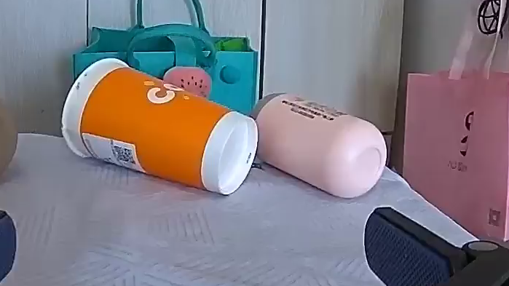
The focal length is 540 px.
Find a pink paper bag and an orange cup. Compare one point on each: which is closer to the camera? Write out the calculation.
Pink paper bag: at (470, 141), depth ≈ 81.8 cm
Orange cup: at (127, 118), depth ≈ 39.2 cm
Compare the depths: 39.2 < 81.8
Answer: orange cup
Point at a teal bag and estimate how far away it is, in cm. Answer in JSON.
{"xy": [236, 68], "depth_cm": 84.8}
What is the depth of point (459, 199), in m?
0.836
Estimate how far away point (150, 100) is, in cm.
39.4
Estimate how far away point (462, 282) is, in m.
0.075
